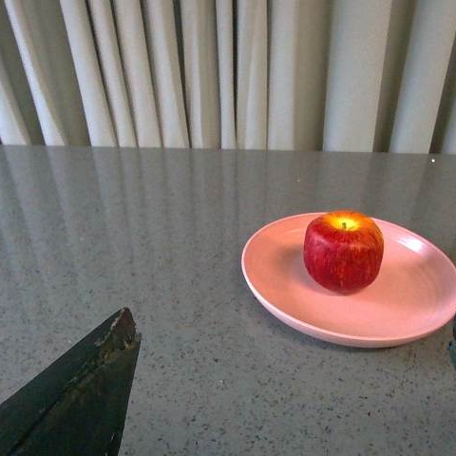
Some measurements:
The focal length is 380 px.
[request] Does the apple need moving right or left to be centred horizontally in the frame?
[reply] Left.
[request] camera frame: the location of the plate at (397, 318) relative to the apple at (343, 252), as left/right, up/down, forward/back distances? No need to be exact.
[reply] Right by 0.05 metres / down by 0.06 metres / forward by 0.01 metres.
